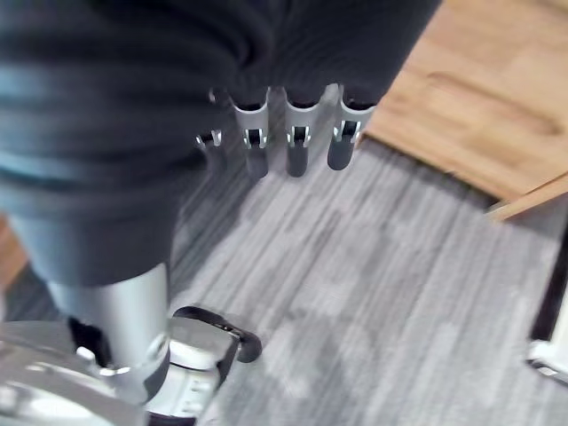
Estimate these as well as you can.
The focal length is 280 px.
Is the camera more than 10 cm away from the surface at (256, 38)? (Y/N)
N
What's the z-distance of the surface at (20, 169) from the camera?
6.1 cm
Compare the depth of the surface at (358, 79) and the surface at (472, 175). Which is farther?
the surface at (472, 175)
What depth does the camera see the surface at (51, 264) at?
8.3 cm
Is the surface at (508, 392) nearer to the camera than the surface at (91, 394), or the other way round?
the surface at (91, 394)
